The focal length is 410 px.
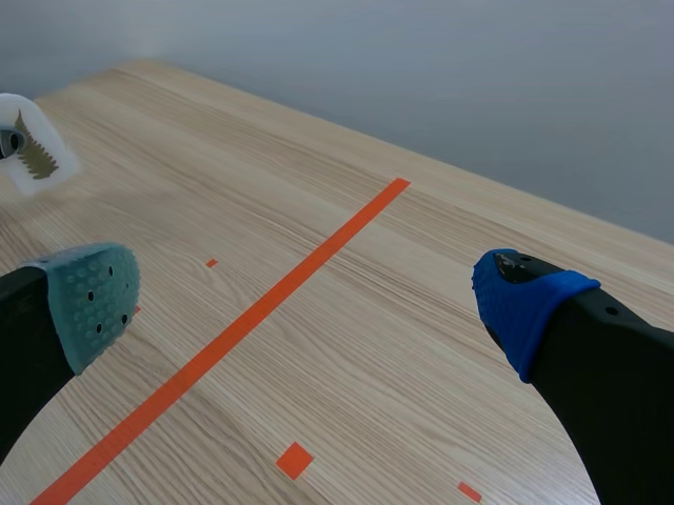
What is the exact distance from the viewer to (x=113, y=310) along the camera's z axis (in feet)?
0.322

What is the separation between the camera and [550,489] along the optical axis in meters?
0.275

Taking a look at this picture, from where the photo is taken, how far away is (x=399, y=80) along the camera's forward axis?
88.2cm

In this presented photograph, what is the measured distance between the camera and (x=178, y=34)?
777 mm

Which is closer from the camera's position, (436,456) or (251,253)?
(436,456)

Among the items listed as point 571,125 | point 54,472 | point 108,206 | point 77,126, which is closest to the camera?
point 54,472

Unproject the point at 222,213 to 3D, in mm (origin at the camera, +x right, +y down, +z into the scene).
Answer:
(-141, -43, 479)

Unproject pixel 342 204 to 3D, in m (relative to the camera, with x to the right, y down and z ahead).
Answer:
(-0.001, -0.053, 0.484)

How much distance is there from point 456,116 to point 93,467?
36.16 inches

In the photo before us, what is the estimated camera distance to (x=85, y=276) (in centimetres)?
9.0

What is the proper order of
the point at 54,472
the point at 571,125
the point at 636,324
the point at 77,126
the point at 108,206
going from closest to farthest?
the point at 636,324 → the point at 54,472 → the point at 108,206 → the point at 77,126 → the point at 571,125

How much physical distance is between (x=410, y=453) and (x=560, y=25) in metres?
0.868

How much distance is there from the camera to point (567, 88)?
0.902 m

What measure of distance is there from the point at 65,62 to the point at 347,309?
82.1 cm

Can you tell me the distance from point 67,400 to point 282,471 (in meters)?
0.186

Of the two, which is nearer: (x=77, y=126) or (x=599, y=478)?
(x=599, y=478)

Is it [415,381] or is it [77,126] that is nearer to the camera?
[415,381]

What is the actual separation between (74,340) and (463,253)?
384 mm

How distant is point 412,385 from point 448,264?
13.7 cm

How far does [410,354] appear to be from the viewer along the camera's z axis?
34.8 centimetres

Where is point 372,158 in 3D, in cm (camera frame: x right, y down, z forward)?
(3.8, -12.2, 54.7)

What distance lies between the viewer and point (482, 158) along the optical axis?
40.82 inches

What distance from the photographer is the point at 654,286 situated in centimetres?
38.9
